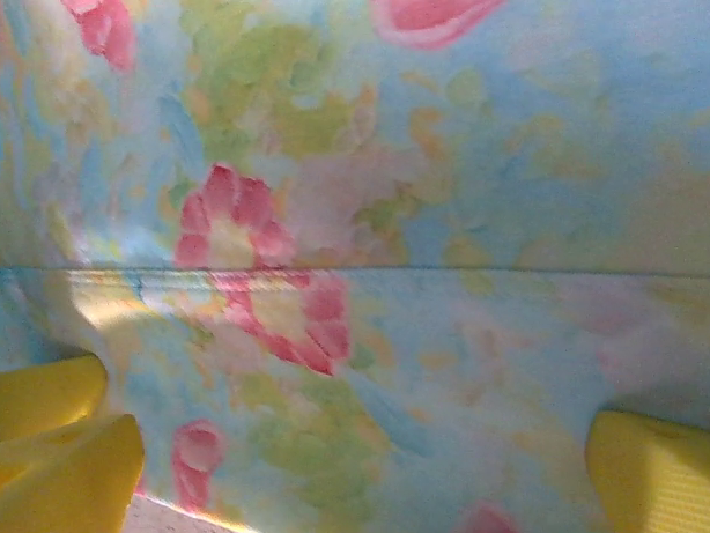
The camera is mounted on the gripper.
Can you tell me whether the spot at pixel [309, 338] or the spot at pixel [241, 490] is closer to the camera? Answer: The spot at pixel [309, 338]
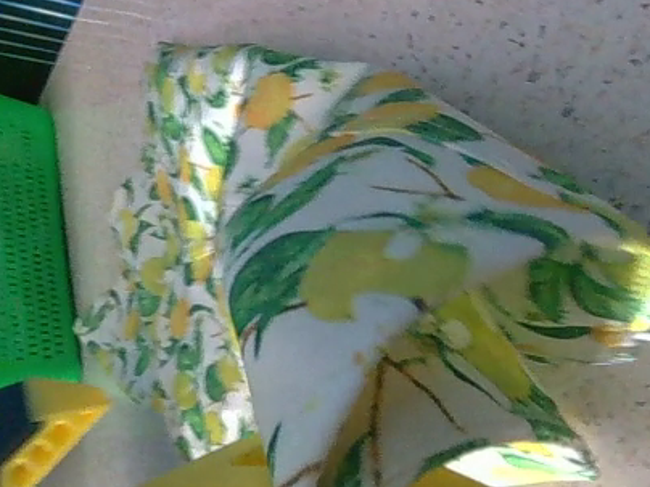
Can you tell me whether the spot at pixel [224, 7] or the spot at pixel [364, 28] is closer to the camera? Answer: The spot at pixel [364, 28]
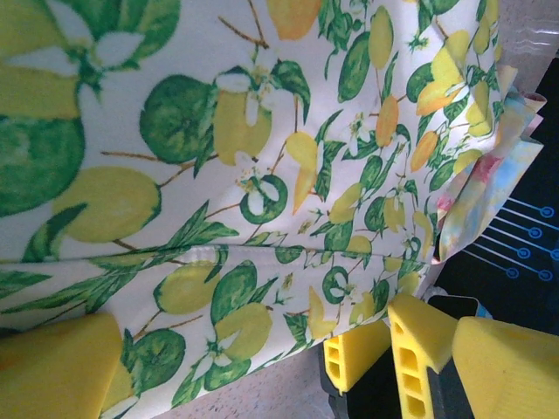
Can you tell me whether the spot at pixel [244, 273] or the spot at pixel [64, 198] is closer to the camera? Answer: The spot at pixel [64, 198]
